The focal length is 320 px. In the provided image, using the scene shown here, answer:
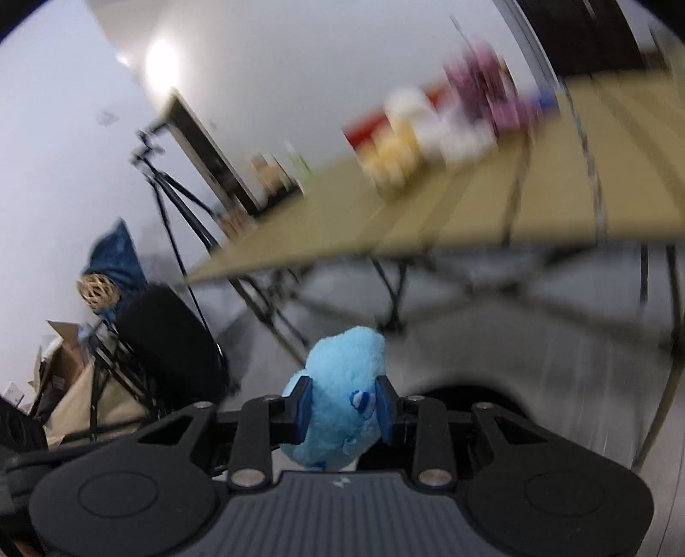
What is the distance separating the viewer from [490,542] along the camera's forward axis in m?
0.039

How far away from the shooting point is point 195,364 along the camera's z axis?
107.2cm

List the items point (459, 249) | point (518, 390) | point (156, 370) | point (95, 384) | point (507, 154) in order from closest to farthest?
point (459, 249), point (507, 154), point (518, 390), point (95, 384), point (156, 370)

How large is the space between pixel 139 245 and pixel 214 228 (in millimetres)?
397

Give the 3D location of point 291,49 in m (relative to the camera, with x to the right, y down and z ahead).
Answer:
(-0.366, -1.785, 1.606)

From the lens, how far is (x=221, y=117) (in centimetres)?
251.2

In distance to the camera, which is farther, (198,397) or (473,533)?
(198,397)

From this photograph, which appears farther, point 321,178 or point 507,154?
point 321,178

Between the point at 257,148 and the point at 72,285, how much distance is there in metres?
2.161

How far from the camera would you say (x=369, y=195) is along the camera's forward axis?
0.360m

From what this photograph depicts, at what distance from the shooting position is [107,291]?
3.309 ft

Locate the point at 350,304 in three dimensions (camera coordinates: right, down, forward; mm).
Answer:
(23, -21, 1228)

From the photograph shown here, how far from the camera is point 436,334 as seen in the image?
85.0 cm

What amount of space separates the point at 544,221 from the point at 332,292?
1.263 m

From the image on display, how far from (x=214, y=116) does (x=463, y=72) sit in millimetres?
3205

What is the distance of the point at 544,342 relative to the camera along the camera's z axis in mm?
620

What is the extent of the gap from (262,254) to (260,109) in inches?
97.38

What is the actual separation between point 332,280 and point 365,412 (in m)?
1.379

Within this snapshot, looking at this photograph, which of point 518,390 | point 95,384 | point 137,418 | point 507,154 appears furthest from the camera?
point 137,418

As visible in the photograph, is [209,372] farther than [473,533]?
Yes

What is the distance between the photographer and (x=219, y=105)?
2388mm

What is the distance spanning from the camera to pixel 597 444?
39.1cm

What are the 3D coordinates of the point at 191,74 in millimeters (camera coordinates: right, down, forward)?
(-1511, -2315, 2209)
